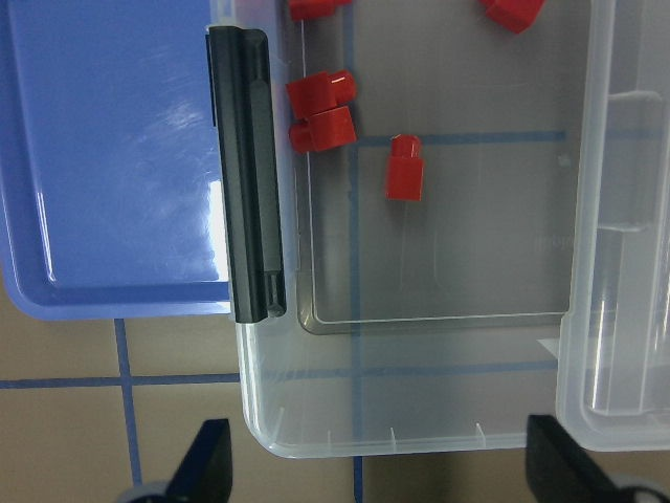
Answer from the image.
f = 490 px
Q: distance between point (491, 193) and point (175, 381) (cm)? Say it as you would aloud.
thirty-seven centimetres
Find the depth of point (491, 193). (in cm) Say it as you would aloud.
forty-seven centimetres
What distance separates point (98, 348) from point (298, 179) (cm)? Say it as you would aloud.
twenty-seven centimetres
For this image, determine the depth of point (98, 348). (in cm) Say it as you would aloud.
fifty centimetres
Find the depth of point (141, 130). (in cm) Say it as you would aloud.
forty-six centimetres
